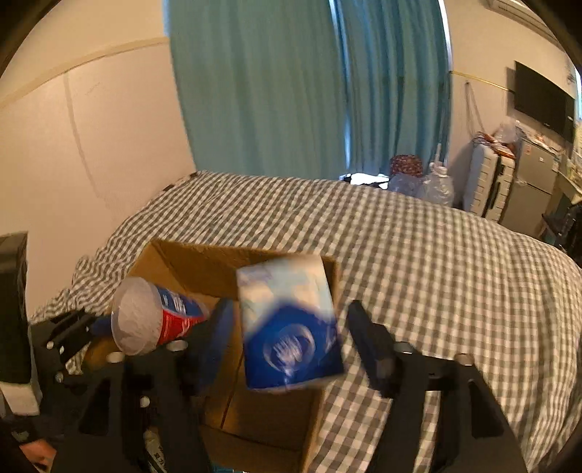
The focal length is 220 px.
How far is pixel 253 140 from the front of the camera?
3.462 feet

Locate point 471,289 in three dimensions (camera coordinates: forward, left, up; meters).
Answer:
(0.234, -0.253, -0.059)

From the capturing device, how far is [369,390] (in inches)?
7.39

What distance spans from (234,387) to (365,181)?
6.766 feet

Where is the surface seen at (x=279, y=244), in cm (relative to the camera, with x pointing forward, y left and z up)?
(35.5, 1.8, 0.4)

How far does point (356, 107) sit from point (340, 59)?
46.5cm

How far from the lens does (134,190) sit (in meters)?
0.52

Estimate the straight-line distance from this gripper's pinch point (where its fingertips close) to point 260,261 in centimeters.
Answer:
10.1

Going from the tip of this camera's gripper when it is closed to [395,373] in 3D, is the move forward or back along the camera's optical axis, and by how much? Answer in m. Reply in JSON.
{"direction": "back", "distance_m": 0.061}

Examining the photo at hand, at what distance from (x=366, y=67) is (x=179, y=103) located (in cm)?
157.2

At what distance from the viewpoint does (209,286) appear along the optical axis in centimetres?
27.1

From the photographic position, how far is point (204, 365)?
7.1 centimetres

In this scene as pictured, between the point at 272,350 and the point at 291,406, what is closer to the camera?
the point at 272,350

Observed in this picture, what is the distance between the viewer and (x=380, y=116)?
5.051 ft

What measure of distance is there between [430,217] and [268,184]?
363 mm

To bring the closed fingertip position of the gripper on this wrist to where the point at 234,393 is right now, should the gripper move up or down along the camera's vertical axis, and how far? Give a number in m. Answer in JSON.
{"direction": "down", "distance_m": 0.122}

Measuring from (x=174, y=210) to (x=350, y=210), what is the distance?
0.41 metres

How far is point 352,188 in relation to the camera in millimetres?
440

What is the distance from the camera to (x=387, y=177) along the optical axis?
187.3 cm

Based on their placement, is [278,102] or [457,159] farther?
[457,159]

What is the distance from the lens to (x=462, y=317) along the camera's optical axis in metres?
0.21

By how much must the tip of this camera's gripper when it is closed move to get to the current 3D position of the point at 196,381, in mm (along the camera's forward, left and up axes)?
(-65, 35, -11)

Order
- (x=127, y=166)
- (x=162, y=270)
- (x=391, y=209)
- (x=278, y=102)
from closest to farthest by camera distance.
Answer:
(x=162, y=270), (x=391, y=209), (x=127, y=166), (x=278, y=102)

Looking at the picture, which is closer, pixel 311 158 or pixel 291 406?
pixel 291 406

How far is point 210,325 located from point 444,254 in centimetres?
33.3

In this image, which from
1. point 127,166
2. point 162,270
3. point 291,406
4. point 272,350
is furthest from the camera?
point 127,166

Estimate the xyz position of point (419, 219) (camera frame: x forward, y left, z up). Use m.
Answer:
(0.341, -0.224, 0.049)
